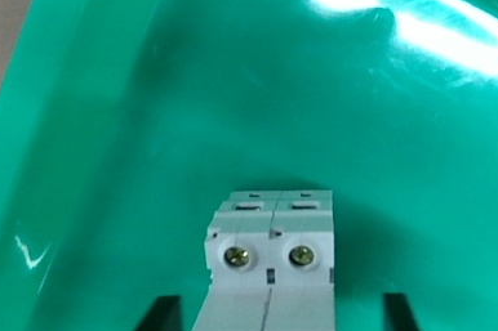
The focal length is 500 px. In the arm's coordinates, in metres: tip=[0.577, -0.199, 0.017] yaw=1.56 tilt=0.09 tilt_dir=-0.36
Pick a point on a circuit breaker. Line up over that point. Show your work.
Circuit breaker: pixel (270, 317)
Spot straight below the gripper: (281, 314)
Gap right in the image ≈ 0.000 m
Gap up in the image ≈ 0.019 m
Image right, in the arm's axes = (cos(yaw), sin(yaw)) = (cos(1.56), sin(1.56)) = (0.011, 1.000)
Image up, in the arm's axes = (-sin(yaw), cos(yaw)) = (-1.000, 0.011)
Move = gap right * image right + gap up * image up = 0.000 * (0.011, 1.000) + 0.019 * (-1.000, 0.011) = (-0.019, 0.000) m
Goal = tip + move = (0.577, -0.199) + (-0.019, 0.000) = (0.558, -0.199) m
Length of the move = sqrt((-0.019)^2 + 0.000^2) = 0.019 m
Lined up already (within 0.02 m)? 0.019 < 0.02, so yes
